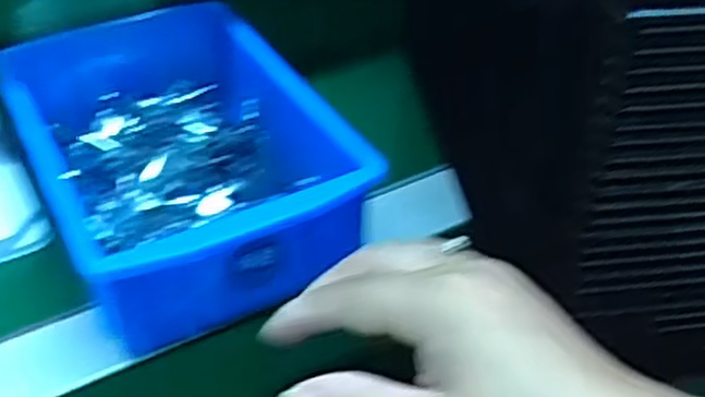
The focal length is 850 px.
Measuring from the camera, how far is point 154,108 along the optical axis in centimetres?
46.5

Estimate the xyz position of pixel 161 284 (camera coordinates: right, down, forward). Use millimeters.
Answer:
(-82, 37, 363)

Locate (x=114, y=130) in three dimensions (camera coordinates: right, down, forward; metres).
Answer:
(-0.126, -0.036, 0.449)

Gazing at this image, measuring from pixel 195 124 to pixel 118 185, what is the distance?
0.194 ft

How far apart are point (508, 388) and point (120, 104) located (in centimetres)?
30.0

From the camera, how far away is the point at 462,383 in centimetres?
25.3

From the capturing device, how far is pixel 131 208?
40.4 centimetres

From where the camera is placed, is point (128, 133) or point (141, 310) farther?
point (128, 133)

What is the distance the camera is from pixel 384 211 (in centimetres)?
46.2

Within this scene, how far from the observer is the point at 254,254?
366mm

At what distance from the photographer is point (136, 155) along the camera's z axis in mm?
426

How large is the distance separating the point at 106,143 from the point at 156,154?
31mm

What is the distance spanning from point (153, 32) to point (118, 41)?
0.021 meters

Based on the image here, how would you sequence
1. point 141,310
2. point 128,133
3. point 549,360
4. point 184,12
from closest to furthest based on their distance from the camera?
point 549,360
point 141,310
point 128,133
point 184,12

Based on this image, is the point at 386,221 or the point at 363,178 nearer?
the point at 363,178

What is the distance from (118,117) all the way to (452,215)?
0.187 meters

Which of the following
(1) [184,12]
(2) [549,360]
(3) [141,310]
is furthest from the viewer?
(1) [184,12]

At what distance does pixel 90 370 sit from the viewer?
0.363 metres

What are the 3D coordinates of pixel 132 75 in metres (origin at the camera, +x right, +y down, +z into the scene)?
(-0.126, -0.070, 0.483)

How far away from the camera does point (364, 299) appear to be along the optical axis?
27.9cm

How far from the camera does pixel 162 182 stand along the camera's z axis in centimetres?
41.5

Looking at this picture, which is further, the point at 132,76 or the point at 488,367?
the point at 132,76

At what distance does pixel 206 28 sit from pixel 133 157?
107 mm
